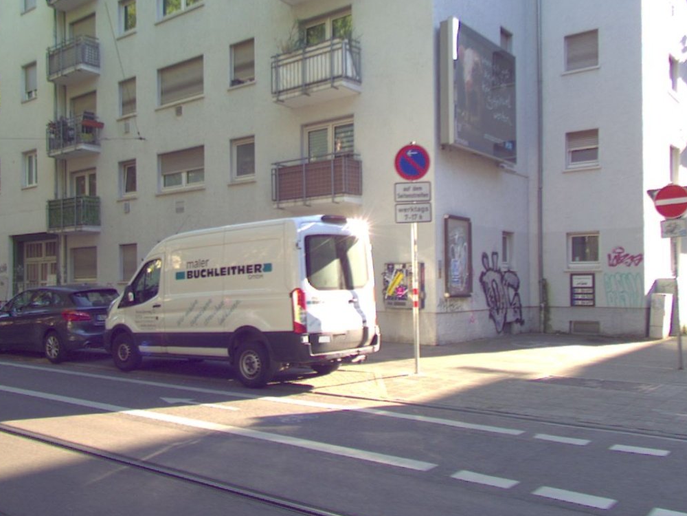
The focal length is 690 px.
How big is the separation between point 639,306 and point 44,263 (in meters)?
20.6

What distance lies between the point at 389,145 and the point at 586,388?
8.08 meters

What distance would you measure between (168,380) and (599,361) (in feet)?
26.9

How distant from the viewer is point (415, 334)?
16.1 m

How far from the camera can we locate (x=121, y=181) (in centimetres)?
2266

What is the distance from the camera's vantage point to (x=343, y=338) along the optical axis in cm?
1021

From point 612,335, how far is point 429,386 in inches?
414

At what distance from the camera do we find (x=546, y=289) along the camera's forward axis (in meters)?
20.4

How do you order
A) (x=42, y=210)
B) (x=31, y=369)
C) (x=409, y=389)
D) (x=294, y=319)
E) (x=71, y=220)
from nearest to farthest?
1. (x=294, y=319)
2. (x=409, y=389)
3. (x=31, y=369)
4. (x=71, y=220)
5. (x=42, y=210)

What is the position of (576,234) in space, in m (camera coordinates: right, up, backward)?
(6.43, 0.61, -20.19)

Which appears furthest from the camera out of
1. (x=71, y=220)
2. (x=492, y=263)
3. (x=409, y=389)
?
(x=71, y=220)

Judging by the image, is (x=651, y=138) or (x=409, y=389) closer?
(x=409, y=389)

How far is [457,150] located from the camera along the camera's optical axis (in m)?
16.9

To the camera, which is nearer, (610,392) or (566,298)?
(610,392)

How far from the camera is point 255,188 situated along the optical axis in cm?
1893

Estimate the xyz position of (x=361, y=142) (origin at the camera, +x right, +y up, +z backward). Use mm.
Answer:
(399, 2725, -16990)

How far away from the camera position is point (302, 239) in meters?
9.86

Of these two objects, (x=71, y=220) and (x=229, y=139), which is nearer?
(x=229, y=139)

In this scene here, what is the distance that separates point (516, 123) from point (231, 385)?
44.8ft

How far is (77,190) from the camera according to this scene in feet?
81.4

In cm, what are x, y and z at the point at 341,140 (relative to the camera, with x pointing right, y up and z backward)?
(-7, 292, -1771)

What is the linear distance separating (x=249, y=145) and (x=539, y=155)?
833 cm

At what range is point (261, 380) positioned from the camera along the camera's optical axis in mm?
10146
